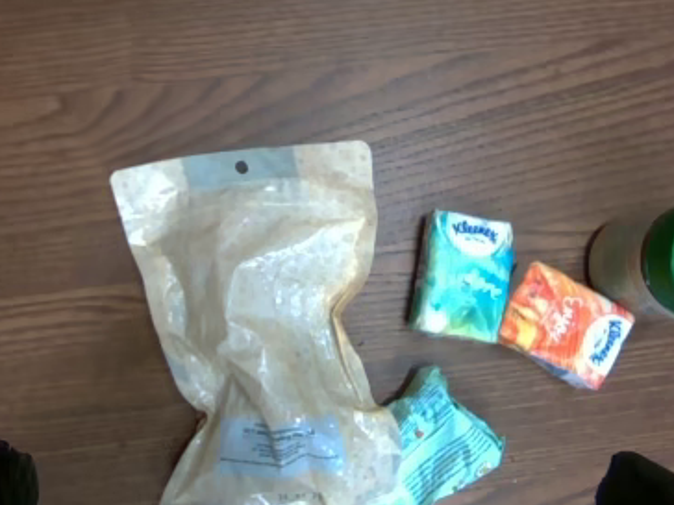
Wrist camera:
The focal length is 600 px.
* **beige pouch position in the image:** <263, 356>
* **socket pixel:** Not in the image.
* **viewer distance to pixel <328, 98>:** 0.392m.
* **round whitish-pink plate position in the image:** No round whitish-pink plate visible.
